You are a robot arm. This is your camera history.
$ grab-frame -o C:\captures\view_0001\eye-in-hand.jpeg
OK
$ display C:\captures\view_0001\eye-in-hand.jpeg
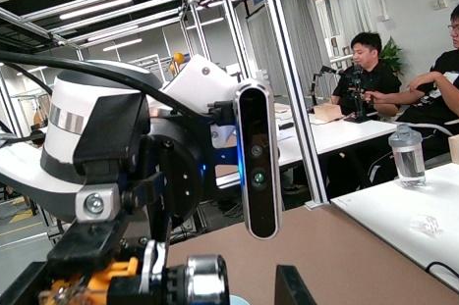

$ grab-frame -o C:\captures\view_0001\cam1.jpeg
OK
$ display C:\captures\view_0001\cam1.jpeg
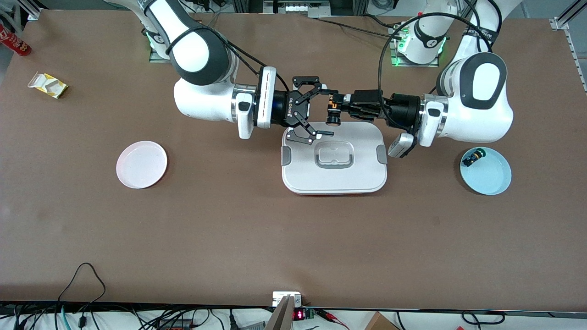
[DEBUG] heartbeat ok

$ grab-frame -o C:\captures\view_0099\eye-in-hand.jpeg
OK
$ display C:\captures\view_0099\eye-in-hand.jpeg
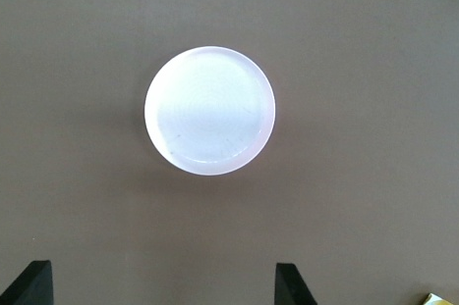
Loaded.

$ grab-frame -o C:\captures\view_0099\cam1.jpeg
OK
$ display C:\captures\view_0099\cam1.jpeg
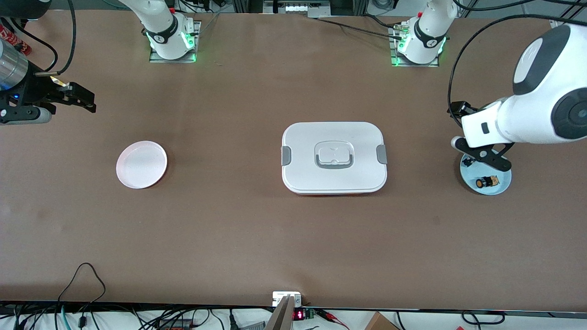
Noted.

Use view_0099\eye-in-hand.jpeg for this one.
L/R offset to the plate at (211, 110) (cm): 4.3 to the right
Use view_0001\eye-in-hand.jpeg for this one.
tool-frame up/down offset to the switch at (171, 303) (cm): 0.6 down
